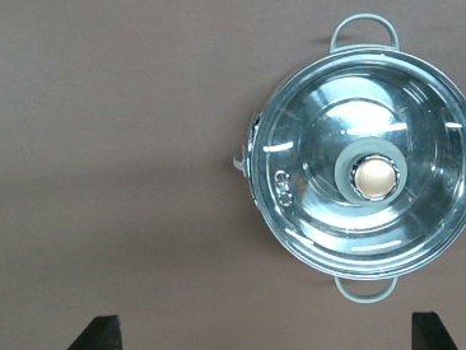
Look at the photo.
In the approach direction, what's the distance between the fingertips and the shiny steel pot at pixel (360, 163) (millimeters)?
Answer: 298
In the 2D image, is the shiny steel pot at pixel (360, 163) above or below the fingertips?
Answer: above
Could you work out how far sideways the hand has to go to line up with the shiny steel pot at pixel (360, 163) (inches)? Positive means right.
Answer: 2.8
